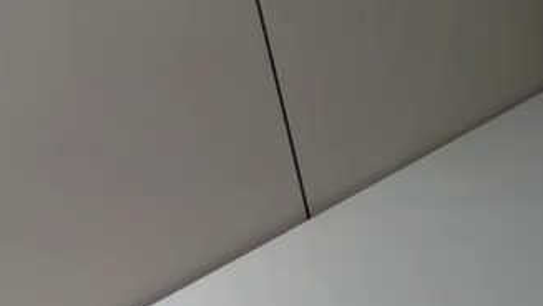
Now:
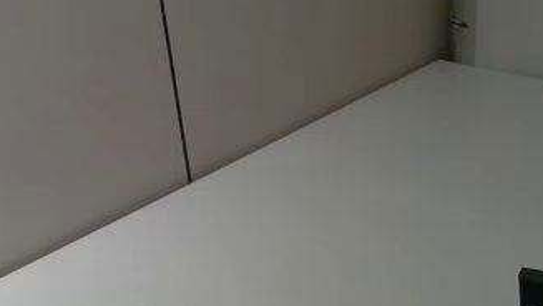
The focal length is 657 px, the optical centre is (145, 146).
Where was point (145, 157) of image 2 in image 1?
[260, 191]
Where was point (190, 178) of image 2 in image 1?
[308, 214]
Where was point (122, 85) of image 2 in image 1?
[232, 120]
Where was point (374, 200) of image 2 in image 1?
[512, 222]
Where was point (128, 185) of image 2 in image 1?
[245, 221]
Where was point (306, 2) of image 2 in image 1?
[417, 25]
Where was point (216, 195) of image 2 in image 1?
[337, 227]
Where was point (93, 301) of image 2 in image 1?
out of view
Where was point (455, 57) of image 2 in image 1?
out of view
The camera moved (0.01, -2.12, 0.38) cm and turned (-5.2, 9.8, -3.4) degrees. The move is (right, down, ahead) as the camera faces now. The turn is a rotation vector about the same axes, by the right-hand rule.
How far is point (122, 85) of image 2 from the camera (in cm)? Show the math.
Match in image 1: (232, 120)
Lens distortion: small
Corrected for the turn = (232, 120) rotated by (5.2, -9.8, 3.4) degrees = (122, 62)
Shift in y = 62 - 85 = -23 px
Pixels from centre = 62 - 146 = -84 px
Depth = (focal length * move down - pixels from centre * move ahead) / shift = (657 * (-2.12) - (-84) * 0.38) / (-23) = (-1392.84 - (-31.92)) / (-23) = -1360.92 / (-23) = 59.2 cm
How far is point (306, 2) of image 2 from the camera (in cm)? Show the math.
Match in image 1: (417, 25)
Lens distortion: small
Corrected for the turn = (417, 25) rotated by (5.2, -9.8, 3.4) degrees = (305, -17)
Shift in y = -17 - 2 = -19 px
Pixels from centre = -17 - 146 = -163 px
Depth = (focal length * move down - pixels from centre * move ahead) / shift = (657 * (-2.12) - (-163) * 0.38) / (-19) = (-1392.84 - (-61.94)) / (-19) = -1330.9 / (-19) = 70.0 cm
